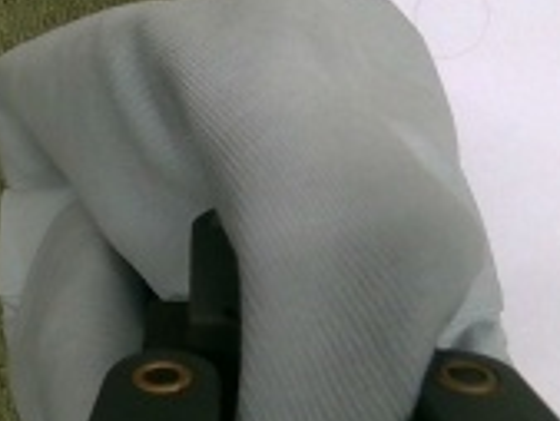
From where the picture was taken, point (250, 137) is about 88 millimetres away.
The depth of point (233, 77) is 93 millimetres.
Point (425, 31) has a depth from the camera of 426 millimetres.
